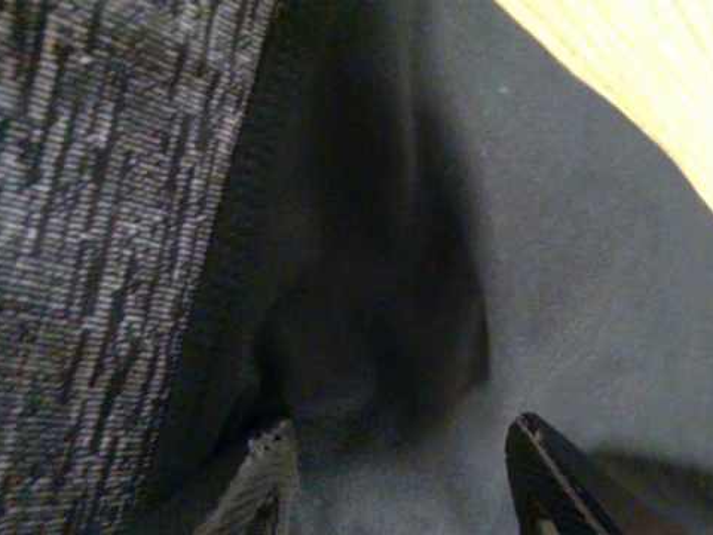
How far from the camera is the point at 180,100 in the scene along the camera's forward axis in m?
0.084

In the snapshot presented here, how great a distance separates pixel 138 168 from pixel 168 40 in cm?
2.2

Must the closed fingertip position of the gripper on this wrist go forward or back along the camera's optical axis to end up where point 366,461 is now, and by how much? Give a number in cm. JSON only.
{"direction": "forward", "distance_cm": 2.2}

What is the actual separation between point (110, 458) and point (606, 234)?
0.481 feet

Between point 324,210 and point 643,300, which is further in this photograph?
point 643,300

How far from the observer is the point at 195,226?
88 millimetres

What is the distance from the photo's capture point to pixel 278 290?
3.84 inches

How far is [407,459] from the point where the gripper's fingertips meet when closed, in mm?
32

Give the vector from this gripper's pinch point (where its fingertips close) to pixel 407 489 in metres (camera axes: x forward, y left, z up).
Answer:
(0.029, -0.006, -0.024)

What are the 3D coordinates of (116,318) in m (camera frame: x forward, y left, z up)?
(0.084, 0.040, -0.009)

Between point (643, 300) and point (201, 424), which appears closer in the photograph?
point (201, 424)

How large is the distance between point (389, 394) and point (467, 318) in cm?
2.9

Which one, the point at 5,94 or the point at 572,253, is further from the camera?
the point at 572,253

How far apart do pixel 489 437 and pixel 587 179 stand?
8.3 centimetres

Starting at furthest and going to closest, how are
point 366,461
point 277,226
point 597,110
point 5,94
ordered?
point 597,110
point 366,461
point 277,226
point 5,94

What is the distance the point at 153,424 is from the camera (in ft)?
0.289

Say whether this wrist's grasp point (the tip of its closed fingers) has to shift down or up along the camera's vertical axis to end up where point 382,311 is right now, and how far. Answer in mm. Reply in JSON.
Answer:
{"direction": "up", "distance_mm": 24}

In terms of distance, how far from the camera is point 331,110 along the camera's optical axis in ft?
0.322

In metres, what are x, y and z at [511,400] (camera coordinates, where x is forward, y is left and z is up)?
(0.141, -0.047, -0.040)

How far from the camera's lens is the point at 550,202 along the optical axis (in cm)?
13.5

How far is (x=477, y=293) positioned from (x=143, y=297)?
8.0 centimetres

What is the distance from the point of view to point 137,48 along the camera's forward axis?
80 millimetres

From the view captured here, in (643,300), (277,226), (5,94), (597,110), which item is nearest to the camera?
(5,94)

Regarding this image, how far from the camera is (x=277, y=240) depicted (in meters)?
0.096

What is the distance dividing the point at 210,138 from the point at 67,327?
0.039 metres

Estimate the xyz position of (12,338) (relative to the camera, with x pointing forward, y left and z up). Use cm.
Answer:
(7.8, 5.2, -1.1)

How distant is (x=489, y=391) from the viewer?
0.135 m
